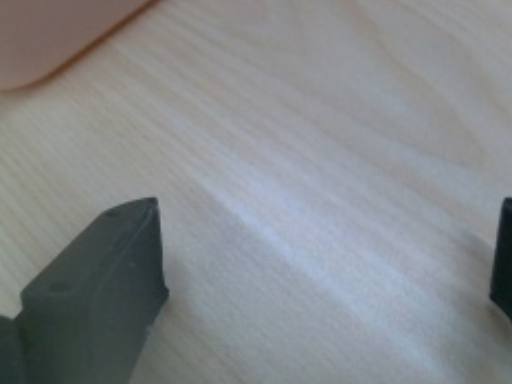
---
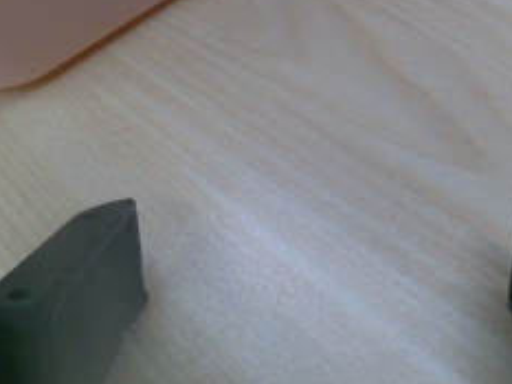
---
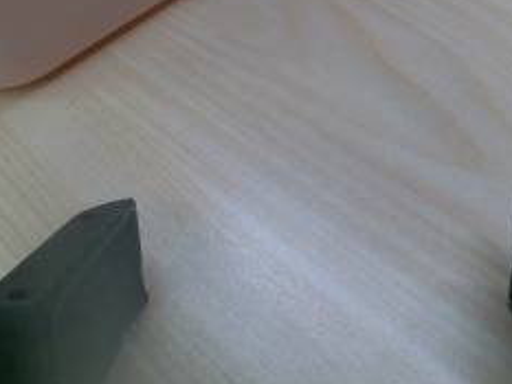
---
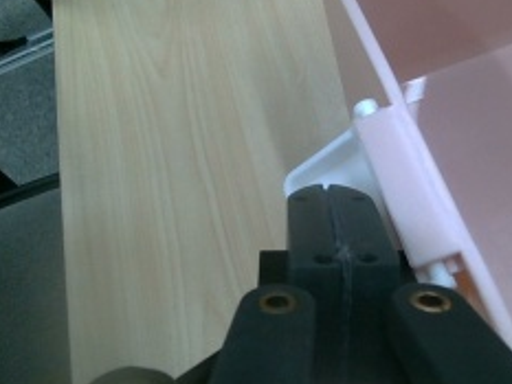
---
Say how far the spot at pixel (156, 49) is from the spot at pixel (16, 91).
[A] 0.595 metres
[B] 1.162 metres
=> B
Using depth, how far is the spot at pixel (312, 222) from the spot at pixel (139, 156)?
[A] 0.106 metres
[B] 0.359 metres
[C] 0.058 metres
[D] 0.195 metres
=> D
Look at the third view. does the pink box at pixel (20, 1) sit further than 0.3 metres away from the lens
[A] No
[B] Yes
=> A
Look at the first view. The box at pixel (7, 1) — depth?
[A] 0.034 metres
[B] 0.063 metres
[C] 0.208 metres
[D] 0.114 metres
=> D
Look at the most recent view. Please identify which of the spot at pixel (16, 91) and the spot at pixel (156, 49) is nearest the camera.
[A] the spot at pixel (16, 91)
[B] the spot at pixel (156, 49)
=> B
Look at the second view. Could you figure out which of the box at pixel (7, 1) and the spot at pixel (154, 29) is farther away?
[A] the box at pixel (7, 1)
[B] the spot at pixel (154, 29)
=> B
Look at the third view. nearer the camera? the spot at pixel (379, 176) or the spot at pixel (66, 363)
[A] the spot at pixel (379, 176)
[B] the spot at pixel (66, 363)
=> B
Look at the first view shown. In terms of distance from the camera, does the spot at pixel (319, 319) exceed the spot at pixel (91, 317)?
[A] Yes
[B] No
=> A
